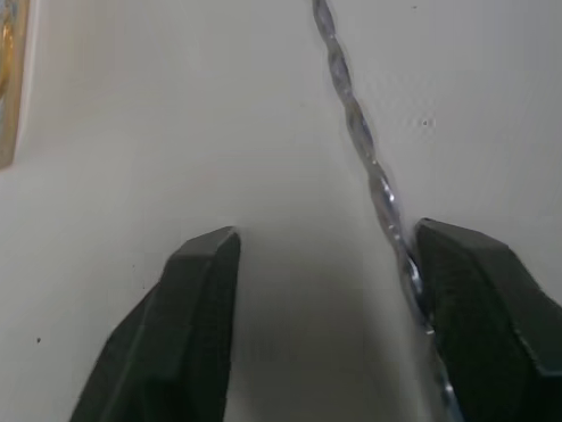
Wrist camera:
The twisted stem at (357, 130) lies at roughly 5 inches from the camera.
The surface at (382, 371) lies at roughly 4 inches from the camera.
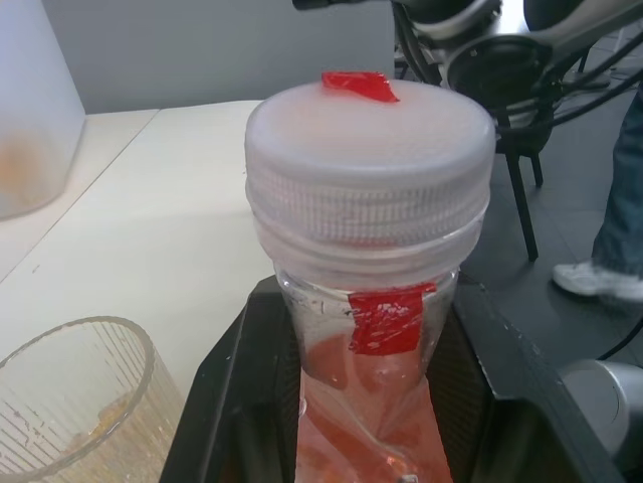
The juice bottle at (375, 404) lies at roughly 3 inches from the camera.
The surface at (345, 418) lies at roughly 3 inches from the camera.
